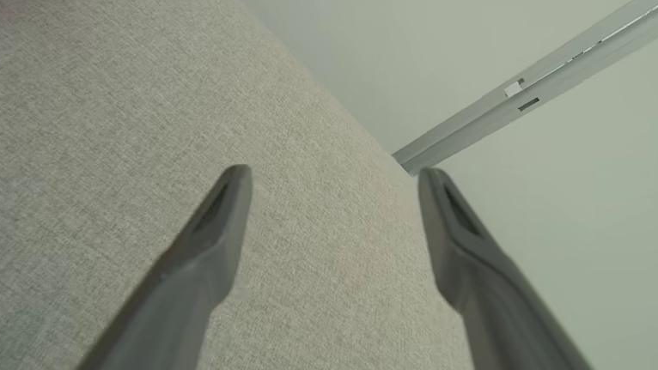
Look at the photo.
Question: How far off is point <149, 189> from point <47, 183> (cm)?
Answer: 4.3 cm

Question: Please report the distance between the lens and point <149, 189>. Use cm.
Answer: 19.7 cm

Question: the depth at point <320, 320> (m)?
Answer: 0.240 m

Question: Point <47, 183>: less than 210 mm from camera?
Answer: yes

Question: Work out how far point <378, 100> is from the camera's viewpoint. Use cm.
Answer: 73.6 cm

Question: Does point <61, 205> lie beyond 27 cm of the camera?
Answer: no

